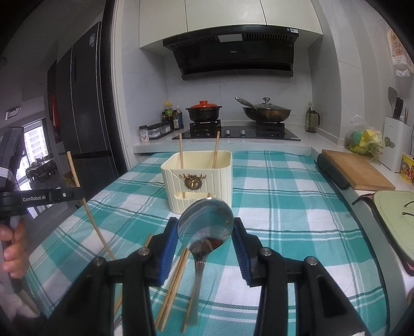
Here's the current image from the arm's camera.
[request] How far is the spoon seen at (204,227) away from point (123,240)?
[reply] Approx. 0.299 m.
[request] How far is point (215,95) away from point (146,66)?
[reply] Approx. 0.612 m.
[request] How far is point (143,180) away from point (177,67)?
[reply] Approx. 1.130 m.
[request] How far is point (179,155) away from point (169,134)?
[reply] Approx. 0.780 m.
